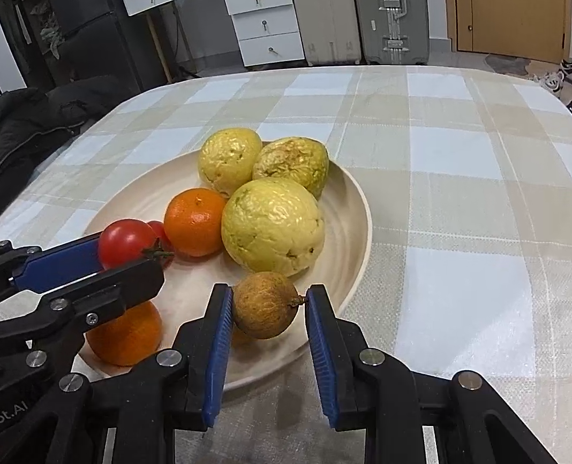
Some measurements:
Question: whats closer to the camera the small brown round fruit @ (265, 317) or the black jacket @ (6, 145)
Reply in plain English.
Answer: For the small brown round fruit @ (265, 317) versus the black jacket @ (6, 145), closer to the camera is the small brown round fruit.

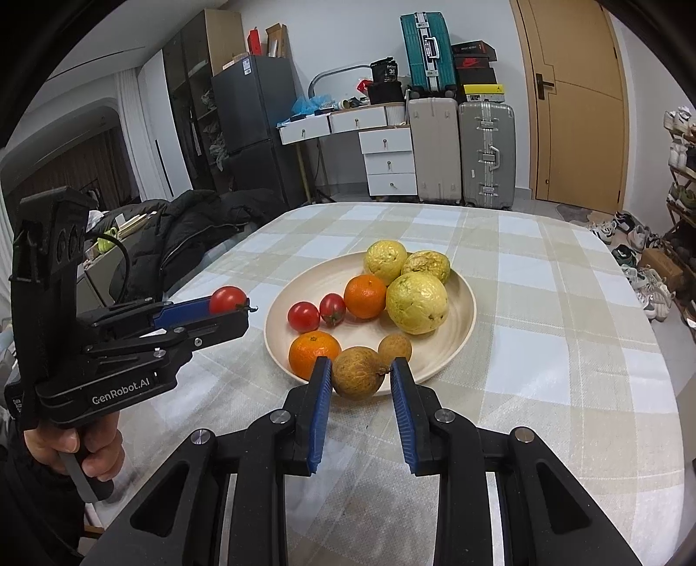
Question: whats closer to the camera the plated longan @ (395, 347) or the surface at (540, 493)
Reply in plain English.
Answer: For the plated longan @ (395, 347) versus the surface at (540, 493), closer to the camera is the surface at (540, 493).

